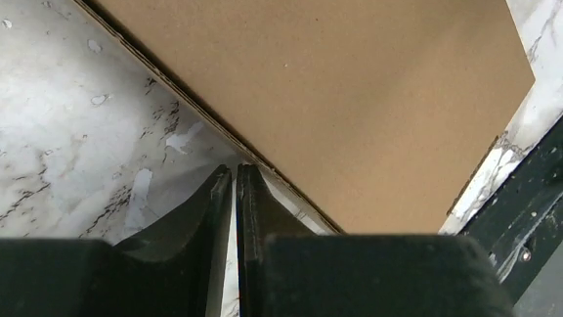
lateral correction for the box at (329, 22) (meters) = 0.033 to the right
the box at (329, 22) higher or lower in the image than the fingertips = higher
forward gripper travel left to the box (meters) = 0.025
